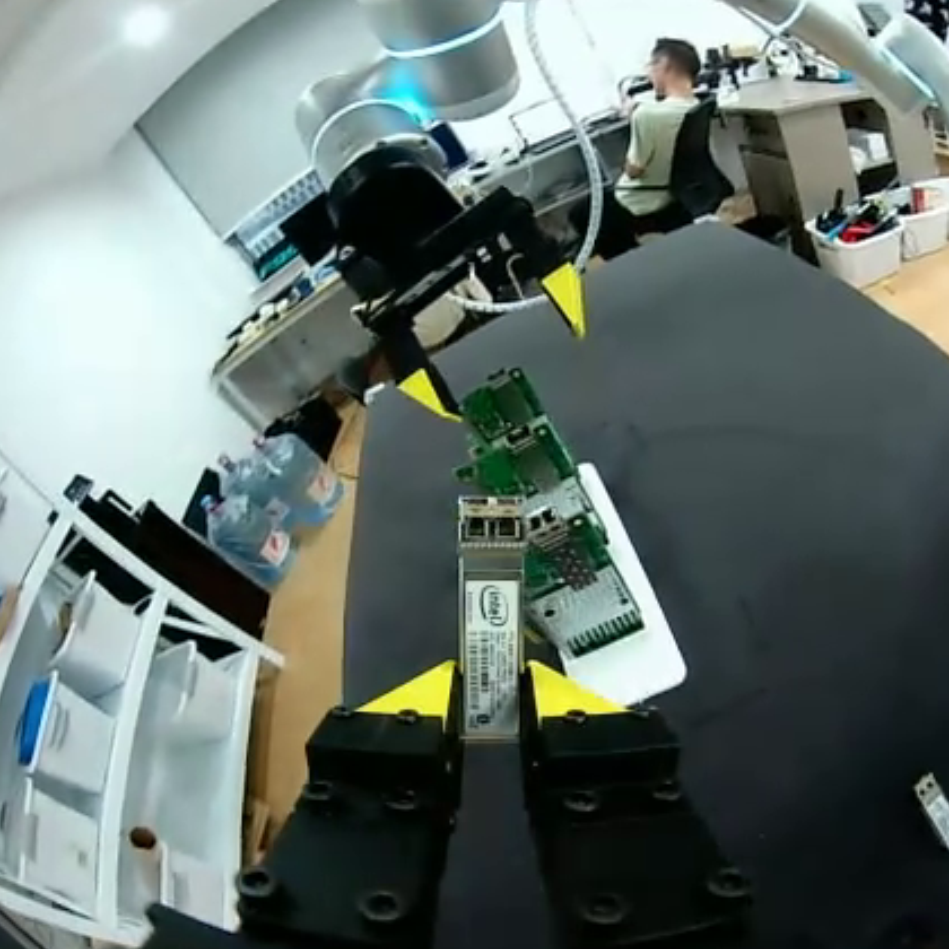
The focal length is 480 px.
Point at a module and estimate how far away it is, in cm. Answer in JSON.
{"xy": [581, 602], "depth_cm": 25.6}
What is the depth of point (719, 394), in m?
0.42
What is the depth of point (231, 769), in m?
1.15
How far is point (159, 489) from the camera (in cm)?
195.1
